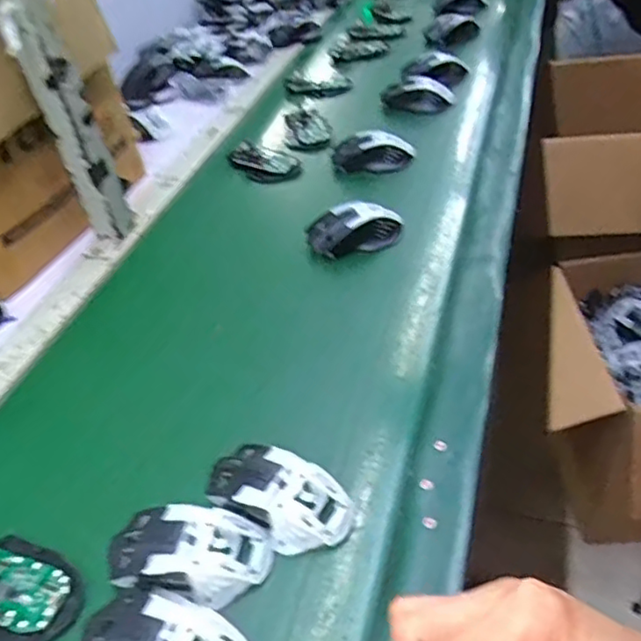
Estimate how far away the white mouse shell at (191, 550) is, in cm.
43.9
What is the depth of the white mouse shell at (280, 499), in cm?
46.7
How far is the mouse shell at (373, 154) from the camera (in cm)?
85.9
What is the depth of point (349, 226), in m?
0.709
